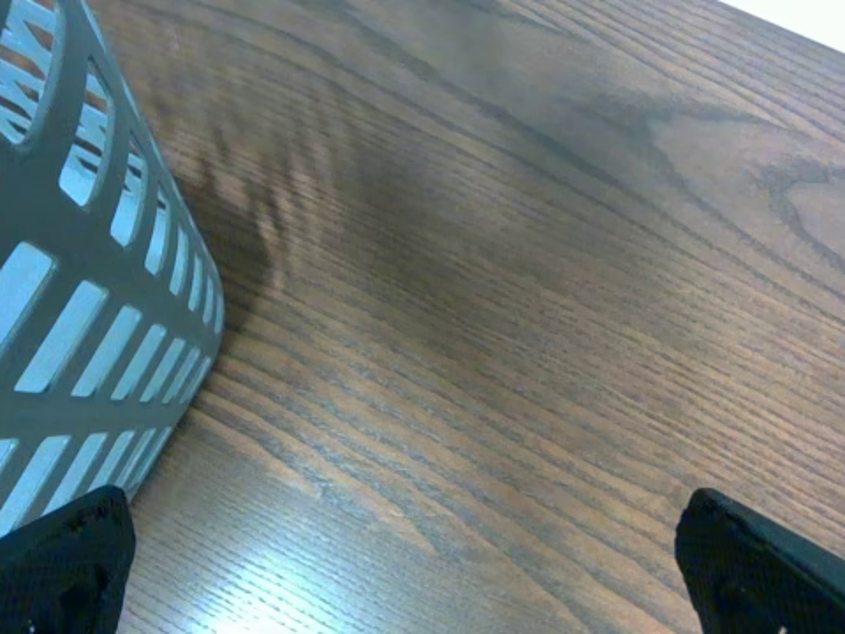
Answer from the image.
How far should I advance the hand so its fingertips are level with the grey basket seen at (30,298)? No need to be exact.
Looks like 2 centimetres.
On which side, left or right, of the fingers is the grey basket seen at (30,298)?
Going by the photo, left.
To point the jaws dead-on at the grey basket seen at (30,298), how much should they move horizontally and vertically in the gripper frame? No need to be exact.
You'd move 6 centimetres to the left and 3 centimetres up.
